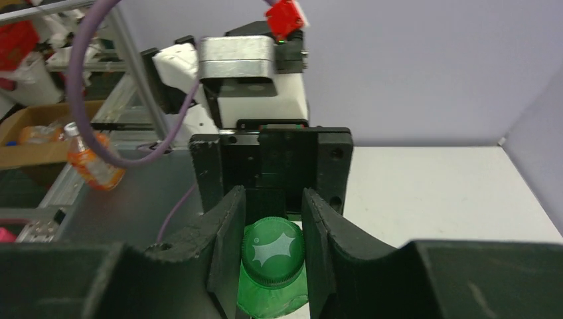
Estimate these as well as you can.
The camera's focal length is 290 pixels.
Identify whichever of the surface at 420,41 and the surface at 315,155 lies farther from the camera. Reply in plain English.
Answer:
The surface at 420,41 is more distant.
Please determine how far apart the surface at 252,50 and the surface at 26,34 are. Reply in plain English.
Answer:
Roughly 275.5 centimeters in a straight line.
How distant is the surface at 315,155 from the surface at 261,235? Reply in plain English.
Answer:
8.5 centimeters or so.
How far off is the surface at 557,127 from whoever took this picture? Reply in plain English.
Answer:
Maybe 70.2 centimeters.
